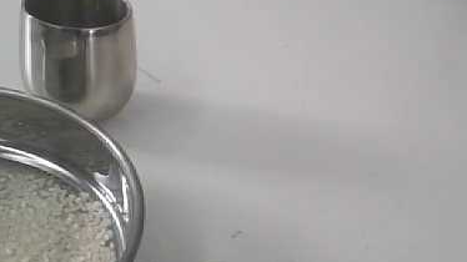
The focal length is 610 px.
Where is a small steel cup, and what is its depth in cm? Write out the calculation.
Pixel: (95, 55)
Edges: (20, 52), (135, 52)
Size in pixels = 135 - 20 = 115 px
Physical size ≈ 7.2 cm
Depth = focal length * physical size / size in pixels = 610 * 7.2 / 115 = 38.2 cm
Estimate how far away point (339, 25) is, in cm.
62.4
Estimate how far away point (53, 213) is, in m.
0.35
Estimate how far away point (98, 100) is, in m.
0.40
